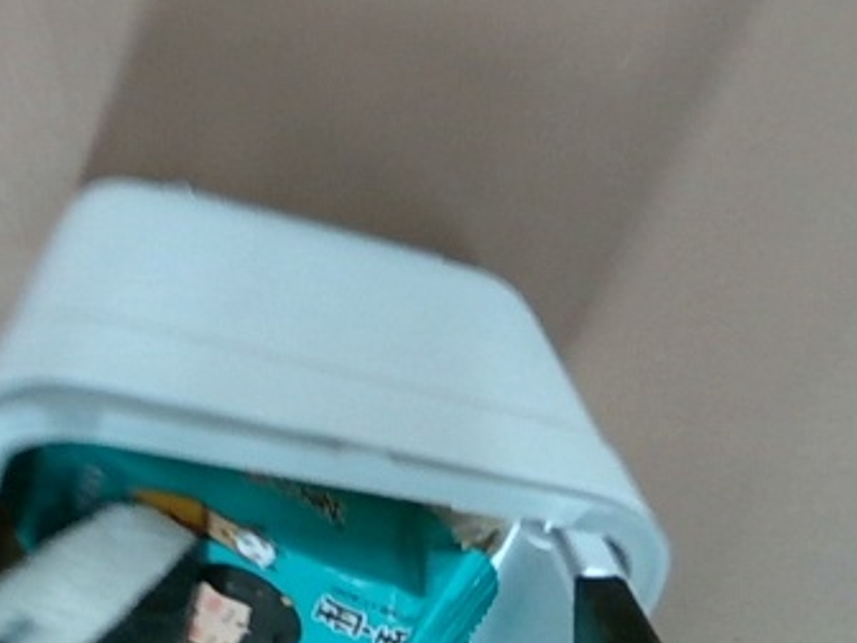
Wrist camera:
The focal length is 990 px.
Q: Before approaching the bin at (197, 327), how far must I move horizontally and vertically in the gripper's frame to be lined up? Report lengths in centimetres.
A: 2.2 centimeters left, 3.3 centimeters up
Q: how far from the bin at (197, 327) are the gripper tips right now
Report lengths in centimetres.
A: Approximately 6.9 centimeters
